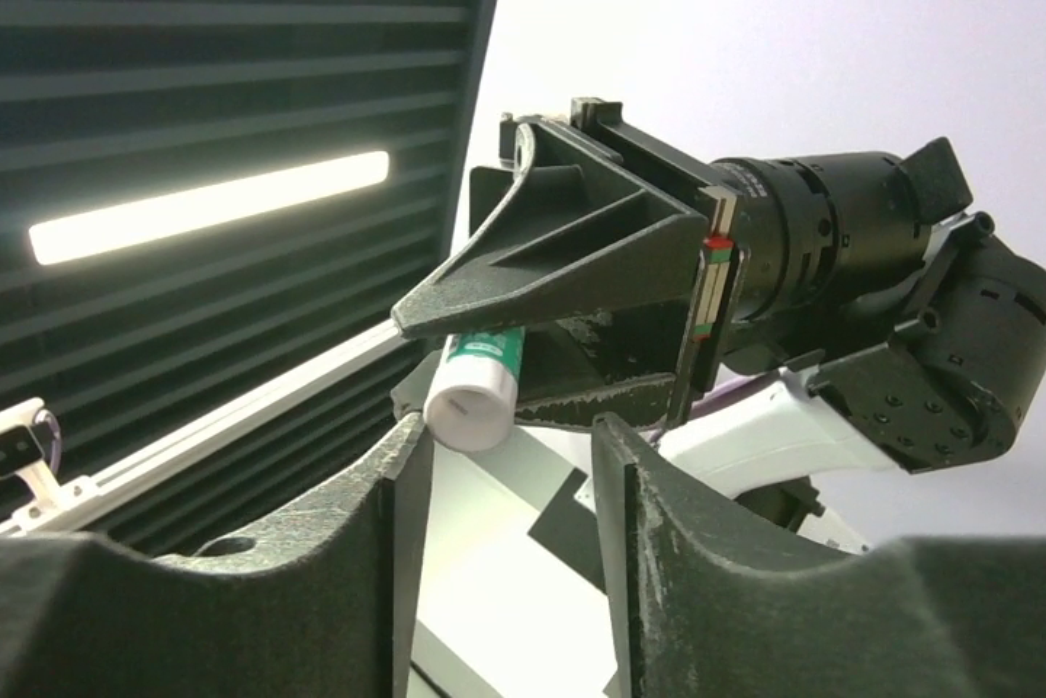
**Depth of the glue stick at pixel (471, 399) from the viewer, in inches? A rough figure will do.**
5

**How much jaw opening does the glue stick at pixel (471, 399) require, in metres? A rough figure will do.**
0.02

